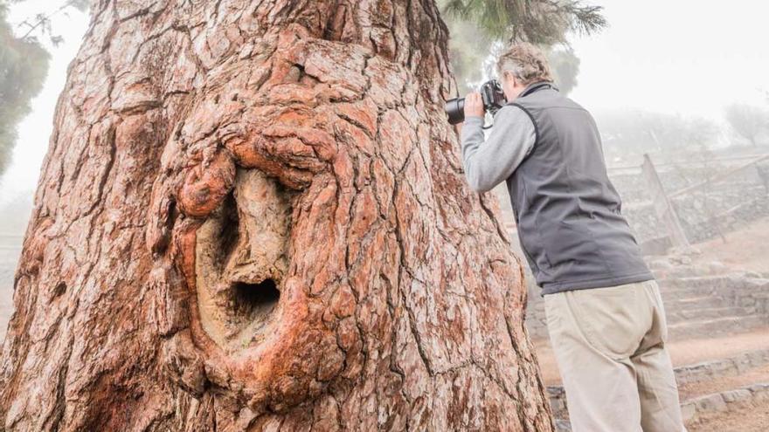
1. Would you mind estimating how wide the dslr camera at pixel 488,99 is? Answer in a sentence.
I'd say 11 cm.
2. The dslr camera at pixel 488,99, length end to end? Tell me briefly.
close to 22 cm
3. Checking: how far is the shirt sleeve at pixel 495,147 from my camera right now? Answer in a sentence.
The depth is 157 cm.
